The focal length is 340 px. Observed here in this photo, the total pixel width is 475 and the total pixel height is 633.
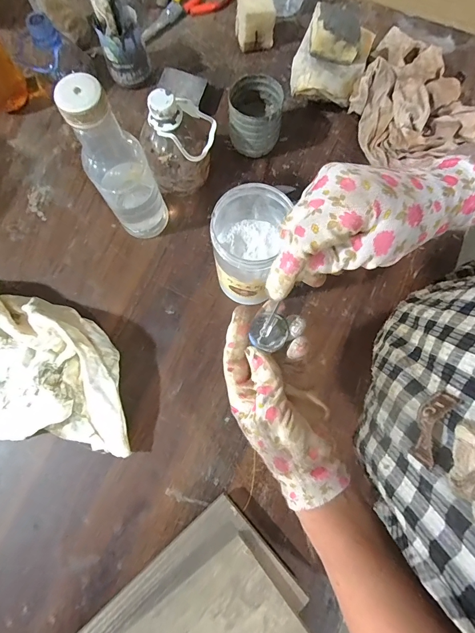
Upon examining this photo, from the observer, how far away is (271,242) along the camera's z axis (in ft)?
1.281

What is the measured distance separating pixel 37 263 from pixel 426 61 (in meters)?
0.608

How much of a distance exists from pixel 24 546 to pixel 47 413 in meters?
0.160

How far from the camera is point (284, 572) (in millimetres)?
364

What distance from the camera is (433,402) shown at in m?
0.227

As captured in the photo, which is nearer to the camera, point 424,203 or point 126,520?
point 424,203

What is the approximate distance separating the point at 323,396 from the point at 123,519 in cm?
27.6

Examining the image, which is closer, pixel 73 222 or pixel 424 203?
pixel 424 203

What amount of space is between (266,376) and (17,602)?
0.398m

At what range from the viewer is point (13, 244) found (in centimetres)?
46.4

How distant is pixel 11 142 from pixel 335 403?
581 millimetres

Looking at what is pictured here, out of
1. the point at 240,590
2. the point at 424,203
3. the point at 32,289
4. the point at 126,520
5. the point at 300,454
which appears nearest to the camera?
the point at 424,203

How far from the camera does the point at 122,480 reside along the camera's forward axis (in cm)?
40.4

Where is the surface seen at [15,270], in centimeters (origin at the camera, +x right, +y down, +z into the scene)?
(-29.8, -6.2, 45.5)

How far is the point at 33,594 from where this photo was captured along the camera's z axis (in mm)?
380

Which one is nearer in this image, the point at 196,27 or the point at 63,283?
the point at 63,283

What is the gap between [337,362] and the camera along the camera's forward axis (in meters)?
0.437

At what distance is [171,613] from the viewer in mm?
347

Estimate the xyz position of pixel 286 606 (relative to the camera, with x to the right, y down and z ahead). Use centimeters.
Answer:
(5.0, 29.5, 34.6)

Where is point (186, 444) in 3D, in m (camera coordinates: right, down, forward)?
(-0.062, 0.157, 0.416)

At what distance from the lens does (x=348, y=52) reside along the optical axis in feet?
1.456

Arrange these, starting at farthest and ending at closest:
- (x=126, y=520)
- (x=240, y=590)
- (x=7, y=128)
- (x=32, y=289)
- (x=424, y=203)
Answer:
(x=7, y=128) > (x=32, y=289) > (x=126, y=520) > (x=240, y=590) > (x=424, y=203)

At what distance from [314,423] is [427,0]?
1.376 m
